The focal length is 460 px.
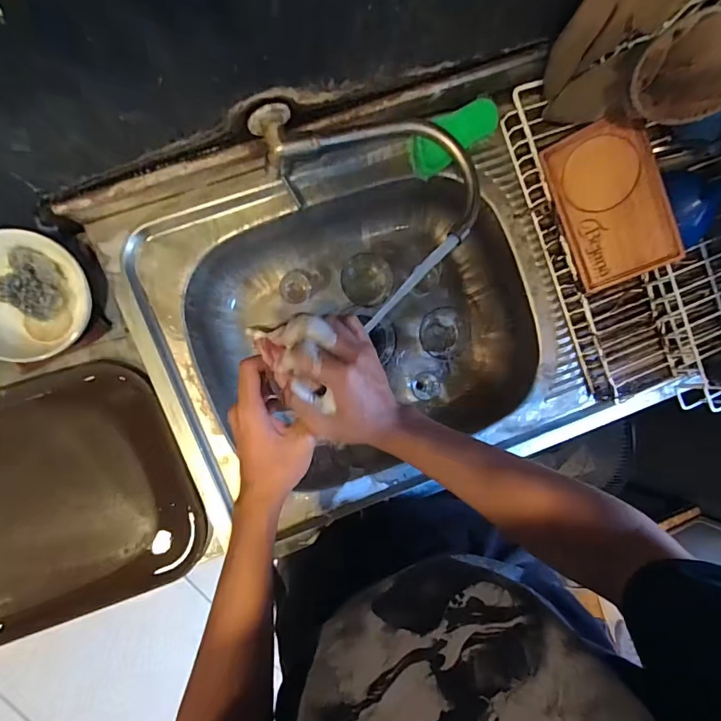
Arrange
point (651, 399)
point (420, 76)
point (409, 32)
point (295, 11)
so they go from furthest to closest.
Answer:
point (651, 399), point (420, 76), point (409, 32), point (295, 11)

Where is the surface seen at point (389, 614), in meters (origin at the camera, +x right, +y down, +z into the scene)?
(0.027, 0.229, 0.394)

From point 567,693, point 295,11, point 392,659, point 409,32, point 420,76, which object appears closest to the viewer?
point 567,693

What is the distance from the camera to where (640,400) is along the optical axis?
670 millimetres

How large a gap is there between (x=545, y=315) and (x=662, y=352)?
185mm

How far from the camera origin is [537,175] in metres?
0.646

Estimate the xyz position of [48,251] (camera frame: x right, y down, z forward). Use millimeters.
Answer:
(-378, -129, 605)

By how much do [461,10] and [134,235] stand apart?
44.7 centimetres

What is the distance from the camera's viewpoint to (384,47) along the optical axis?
49.8cm

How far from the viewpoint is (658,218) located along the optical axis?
1.897ft

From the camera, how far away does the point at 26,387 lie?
0.616 m

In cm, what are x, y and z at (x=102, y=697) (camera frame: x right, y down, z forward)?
(-81.6, 107.2, 141.3)

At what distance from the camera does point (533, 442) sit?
0.648m

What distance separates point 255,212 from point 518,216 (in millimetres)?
360

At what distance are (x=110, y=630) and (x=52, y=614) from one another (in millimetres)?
1125

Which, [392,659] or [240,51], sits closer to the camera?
[392,659]

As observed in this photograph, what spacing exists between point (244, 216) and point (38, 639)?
149.3cm

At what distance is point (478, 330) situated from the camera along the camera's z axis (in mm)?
777

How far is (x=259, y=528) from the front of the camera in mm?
422

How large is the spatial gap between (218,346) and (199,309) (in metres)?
0.064

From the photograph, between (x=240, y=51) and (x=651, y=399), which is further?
(x=651, y=399)

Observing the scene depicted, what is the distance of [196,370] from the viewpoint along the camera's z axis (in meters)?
0.644
